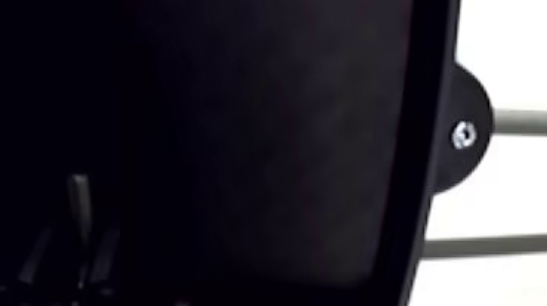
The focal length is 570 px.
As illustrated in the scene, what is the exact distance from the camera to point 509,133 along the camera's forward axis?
0.186 meters

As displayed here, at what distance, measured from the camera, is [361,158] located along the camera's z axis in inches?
6.77

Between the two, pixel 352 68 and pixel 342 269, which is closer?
pixel 352 68

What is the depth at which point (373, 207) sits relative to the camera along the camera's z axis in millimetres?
180

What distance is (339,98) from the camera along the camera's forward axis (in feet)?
0.535

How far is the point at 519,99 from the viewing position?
17.8cm

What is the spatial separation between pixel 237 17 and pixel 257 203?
0.188 feet

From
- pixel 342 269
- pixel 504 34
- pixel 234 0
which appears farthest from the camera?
pixel 342 269

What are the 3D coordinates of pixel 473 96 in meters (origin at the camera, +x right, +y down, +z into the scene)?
(0.062, -0.018, 0.166)

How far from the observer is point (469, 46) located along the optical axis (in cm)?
16.8

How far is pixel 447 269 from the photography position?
0.676 feet

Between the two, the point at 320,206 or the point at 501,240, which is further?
the point at 501,240

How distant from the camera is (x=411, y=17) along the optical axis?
155 mm

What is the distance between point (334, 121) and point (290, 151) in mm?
16

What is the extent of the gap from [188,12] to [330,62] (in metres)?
0.042

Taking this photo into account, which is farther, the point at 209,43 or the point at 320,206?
the point at 320,206

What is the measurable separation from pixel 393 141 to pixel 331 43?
1.44 inches

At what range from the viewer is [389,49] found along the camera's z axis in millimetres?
159

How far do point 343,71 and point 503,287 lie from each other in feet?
0.394

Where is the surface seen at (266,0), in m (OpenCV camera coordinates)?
(-0.001, -0.041, 0.149)

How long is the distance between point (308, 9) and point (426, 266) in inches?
4.24

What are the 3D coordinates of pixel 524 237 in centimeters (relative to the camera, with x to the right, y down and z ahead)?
(10.0, 3.1, 20.7)

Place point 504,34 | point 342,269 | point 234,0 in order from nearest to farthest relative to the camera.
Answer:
1. point 234,0
2. point 504,34
3. point 342,269
